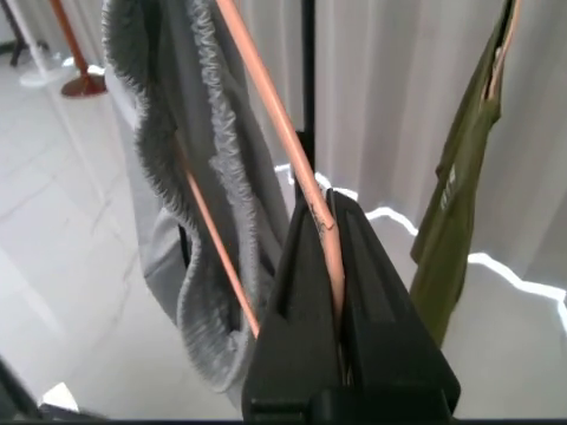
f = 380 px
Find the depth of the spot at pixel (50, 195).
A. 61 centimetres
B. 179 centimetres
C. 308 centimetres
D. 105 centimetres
B

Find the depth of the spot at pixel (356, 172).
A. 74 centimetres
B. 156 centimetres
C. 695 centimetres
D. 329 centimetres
B

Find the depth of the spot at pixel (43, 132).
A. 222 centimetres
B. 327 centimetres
A

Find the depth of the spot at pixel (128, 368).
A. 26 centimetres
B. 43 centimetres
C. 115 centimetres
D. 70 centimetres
C

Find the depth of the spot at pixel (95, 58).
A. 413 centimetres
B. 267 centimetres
B

